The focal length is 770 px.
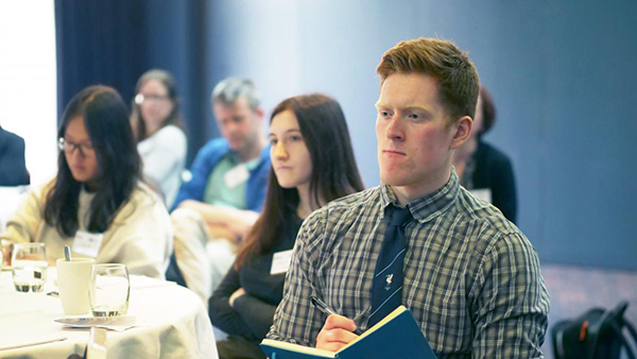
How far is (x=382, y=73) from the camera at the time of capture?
1725 millimetres

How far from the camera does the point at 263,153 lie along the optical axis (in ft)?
15.3

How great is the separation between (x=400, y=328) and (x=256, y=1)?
25.2 feet

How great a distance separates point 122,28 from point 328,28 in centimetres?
219

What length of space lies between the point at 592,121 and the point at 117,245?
5.35 meters

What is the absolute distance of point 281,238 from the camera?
2.76 meters

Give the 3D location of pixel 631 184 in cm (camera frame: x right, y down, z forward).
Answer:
(285, 4, 700)

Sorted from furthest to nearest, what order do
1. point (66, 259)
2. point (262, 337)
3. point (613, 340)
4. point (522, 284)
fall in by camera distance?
point (613, 340), point (262, 337), point (66, 259), point (522, 284)

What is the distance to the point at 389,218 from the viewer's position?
1.74 m

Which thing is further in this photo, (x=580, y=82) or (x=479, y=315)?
(x=580, y=82)

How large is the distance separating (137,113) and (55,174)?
2.70 m

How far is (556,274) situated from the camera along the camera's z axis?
6930 millimetres

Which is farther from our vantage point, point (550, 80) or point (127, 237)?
point (550, 80)

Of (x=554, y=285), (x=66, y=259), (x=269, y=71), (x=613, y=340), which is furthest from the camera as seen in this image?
(x=269, y=71)

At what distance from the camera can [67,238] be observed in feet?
10.2

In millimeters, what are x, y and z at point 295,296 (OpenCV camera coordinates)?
(-54, 277, 1808)

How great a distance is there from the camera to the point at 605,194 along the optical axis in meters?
7.11

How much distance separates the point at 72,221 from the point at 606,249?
547 cm

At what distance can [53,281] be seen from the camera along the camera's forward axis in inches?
93.4

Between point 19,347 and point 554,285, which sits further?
point 554,285

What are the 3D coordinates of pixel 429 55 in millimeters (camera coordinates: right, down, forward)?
(239, -267, 1654)

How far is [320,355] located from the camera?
141 cm

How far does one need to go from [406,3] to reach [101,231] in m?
5.46
